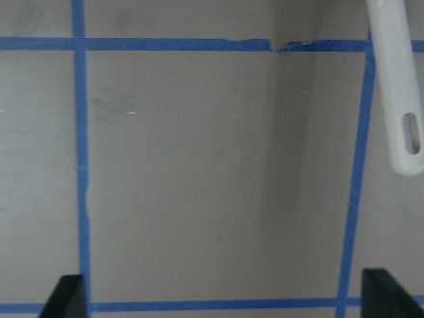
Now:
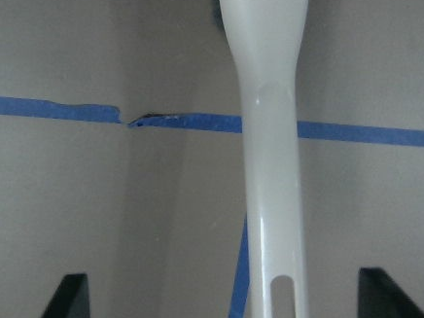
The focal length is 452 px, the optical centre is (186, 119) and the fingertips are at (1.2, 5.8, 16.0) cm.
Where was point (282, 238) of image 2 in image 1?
[406, 91]
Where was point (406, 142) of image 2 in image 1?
out of view
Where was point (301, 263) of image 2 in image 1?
[420, 107]
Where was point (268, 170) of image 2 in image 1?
[392, 51]
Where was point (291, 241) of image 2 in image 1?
[411, 93]
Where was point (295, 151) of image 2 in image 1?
[408, 37]
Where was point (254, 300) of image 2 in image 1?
[388, 133]
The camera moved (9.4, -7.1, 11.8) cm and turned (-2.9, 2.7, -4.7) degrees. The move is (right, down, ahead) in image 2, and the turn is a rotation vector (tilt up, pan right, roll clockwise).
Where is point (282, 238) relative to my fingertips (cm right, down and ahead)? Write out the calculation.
In image 1: (406, 91)
Lens distortion: small
With the camera's turn undone = (406, 91) rotated by (2.9, -2.7, 4.7) degrees = (383, 86)
Disparity in y = 86 − 238 = -152 px
Pixels from centre = 86 − 119 = -33 px
Depth = (focal length × move down − pixels from centre × move ahead) ÷ disparity = (452 × (-7.1) − (-33) × 11.8) ÷ (-152) = (-3209.2 − (-389.4)) ÷ (-152) = -2819.8 ÷ (-152) = 18.6 cm
Right of the camera = (x − centre x) × depth ÷ focal length = (282 − 186) × 18.6 ÷ 452 = 4.0 cm
Down from the camera = (y − centre y) × depth ÷ focal length = (238 − 119) × 18.6 ÷ 452 = 4.9 cm
From the fingertips = (right, down, depth) − fingertips = (4.0, 4.9, 18.6) − (1.2, 5.8, 16.0) = (2.8, -0.9, 2.6) cm
Between the fingers? no
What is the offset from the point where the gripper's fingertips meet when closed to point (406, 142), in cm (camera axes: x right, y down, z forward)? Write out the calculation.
In image 1: out of view, so can't triangulate
Estimated depth ≈ 26.3 cm
Right of the camera = (x − centre x) × depth ÷ focal length = (406 − 186) × 26.3 ÷ 452 = 12.8 cm
Down from the camera = (y − centre y) × depth ÷ focal length = (142 − 119) × 26.3 ÷ 452 = 1.3 cm
From the fingertips = (right, down, depth) − fingertips = (12.8, 1.3, 26.3) − (1.2, 5.8, 16.0) = (11.6, -4.5, 10.3) cm
Between the fingers? no
